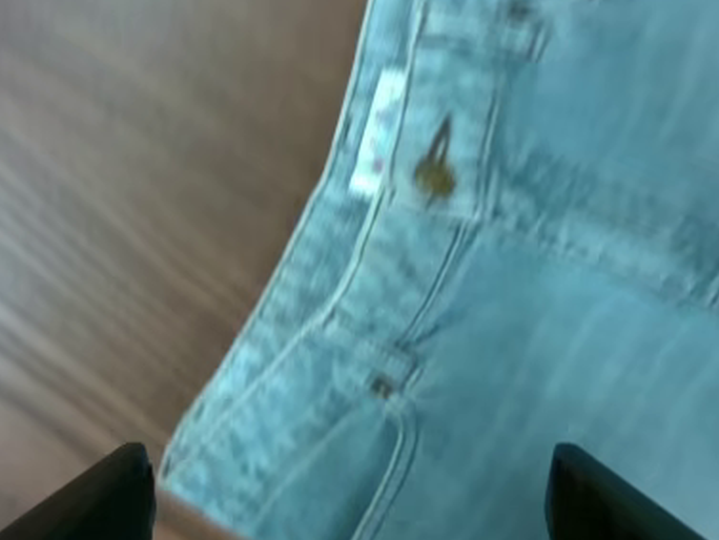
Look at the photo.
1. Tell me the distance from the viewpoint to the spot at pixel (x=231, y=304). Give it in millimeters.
269 millimeters from the camera.
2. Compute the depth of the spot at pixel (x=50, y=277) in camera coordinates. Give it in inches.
Roughly 10.1 inches.
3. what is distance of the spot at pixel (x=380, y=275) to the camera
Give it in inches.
Roughly 10.8 inches from the viewpoint.
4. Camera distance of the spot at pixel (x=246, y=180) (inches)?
It's about 10.1 inches away.
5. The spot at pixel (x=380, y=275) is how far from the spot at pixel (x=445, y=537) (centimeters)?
I get 14.2 centimeters.
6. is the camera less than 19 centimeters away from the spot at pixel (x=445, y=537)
no
